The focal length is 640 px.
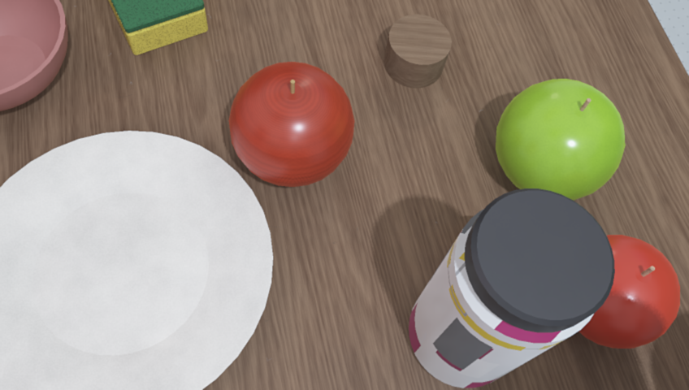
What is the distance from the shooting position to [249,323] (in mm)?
370

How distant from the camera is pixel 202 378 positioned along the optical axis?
1.165 ft

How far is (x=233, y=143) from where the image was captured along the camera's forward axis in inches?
15.54

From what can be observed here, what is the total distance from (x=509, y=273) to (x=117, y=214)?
25.7 cm

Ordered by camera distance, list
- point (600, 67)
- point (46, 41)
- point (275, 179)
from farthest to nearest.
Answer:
point (600, 67)
point (46, 41)
point (275, 179)

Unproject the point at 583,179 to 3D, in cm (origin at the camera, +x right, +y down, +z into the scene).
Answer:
(14.5, -0.9, 38.7)

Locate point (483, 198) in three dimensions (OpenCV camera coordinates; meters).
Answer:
(0.095, 0.002, 0.435)

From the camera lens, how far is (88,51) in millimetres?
461

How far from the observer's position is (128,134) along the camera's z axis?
1.369 ft

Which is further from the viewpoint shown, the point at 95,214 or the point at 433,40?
the point at 433,40

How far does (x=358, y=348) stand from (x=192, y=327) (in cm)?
9.9

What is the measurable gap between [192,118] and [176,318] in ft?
0.47

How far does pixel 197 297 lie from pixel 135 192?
0.08 m

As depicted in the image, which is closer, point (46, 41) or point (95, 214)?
point (95, 214)

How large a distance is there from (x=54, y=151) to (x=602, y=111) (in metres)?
0.34

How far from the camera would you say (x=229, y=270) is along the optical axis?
15.28 inches

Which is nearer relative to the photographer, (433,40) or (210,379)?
(210,379)

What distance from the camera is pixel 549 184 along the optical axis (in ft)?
1.29

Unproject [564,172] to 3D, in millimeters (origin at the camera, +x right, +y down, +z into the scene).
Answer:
(132, -13, 384)

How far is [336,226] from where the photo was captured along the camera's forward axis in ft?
1.37

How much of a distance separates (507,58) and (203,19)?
0.23 metres

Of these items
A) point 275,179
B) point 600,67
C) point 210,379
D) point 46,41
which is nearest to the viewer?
point 210,379

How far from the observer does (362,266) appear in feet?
1.33
